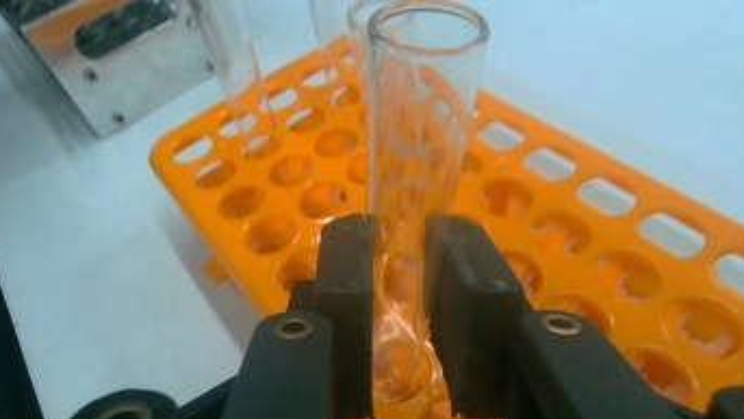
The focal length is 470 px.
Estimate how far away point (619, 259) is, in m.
0.14
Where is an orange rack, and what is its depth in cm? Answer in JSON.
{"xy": [701, 298], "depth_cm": 12.7}
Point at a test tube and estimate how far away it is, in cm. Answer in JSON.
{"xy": [235, 74], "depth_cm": 15.9}
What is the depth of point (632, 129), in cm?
23.4
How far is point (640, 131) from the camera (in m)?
0.23
